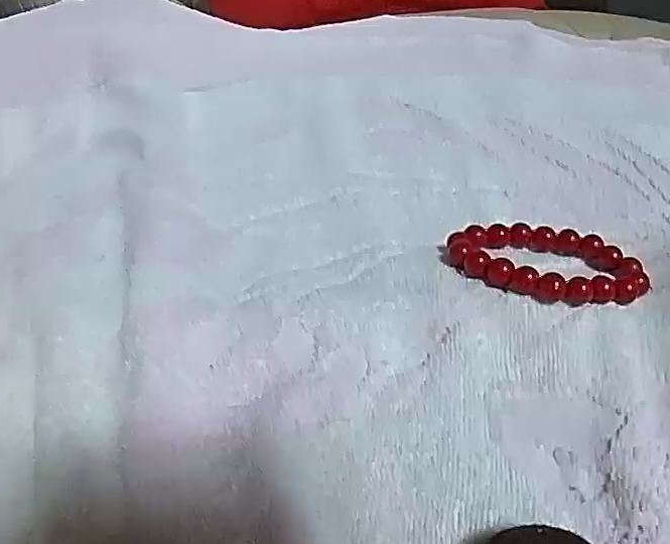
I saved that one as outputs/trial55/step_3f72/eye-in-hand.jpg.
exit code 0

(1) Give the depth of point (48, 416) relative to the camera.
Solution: approx. 7.7 inches
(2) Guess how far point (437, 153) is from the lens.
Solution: approx. 11.9 inches
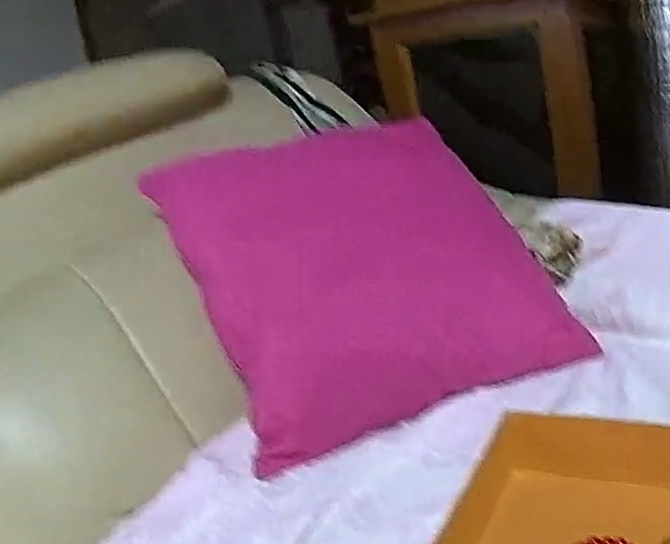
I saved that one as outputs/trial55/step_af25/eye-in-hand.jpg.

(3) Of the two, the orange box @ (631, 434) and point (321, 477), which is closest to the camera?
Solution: the orange box @ (631, 434)
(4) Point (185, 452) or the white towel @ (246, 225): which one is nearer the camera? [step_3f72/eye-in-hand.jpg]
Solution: point (185, 452)
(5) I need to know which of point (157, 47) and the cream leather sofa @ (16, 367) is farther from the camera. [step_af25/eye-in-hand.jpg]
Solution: point (157, 47)
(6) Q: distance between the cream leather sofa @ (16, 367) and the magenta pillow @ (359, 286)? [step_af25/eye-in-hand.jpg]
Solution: approx. 14.0 inches
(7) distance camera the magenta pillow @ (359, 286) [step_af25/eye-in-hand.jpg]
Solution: approx. 24.0 inches
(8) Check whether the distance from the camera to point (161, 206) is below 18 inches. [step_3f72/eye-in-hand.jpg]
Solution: yes
